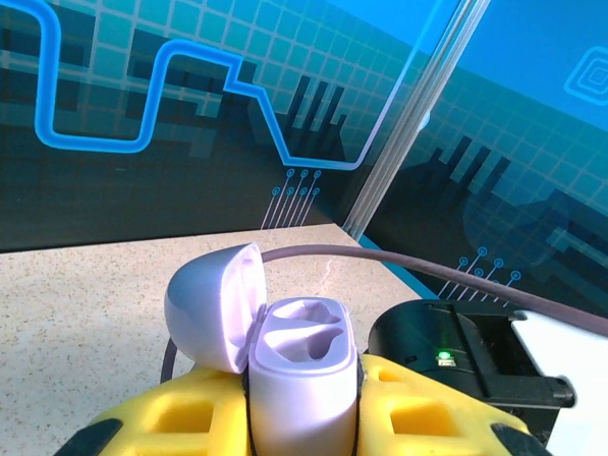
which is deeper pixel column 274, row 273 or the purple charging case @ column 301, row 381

pixel column 274, row 273

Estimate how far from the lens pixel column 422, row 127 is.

847 mm

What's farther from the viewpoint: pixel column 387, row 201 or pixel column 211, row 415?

pixel column 387, row 201

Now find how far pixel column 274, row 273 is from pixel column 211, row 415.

600 mm

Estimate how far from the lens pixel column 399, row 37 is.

711 mm

